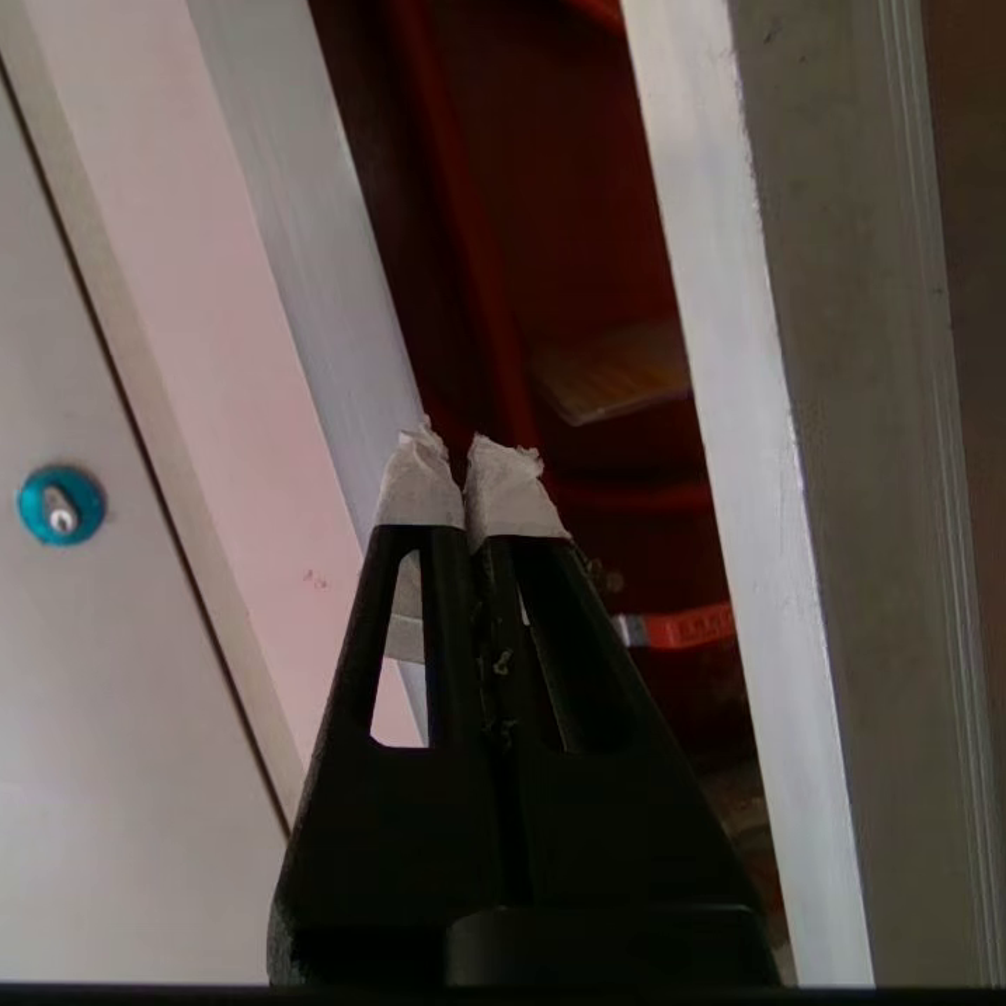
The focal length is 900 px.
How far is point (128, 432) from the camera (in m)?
0.540
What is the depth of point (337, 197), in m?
0.301
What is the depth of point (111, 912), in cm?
61.1
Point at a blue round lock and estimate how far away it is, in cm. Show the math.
Pixel: (58, 495)
Endpoints: (18, 505), (104, 505)
Size in the image = 104 − 18 = 86 px
Real size ≈ 5.1 cm
Depth = focal length × real size / size in the image = 900 × 5.1 / 86 = 53.4 cm
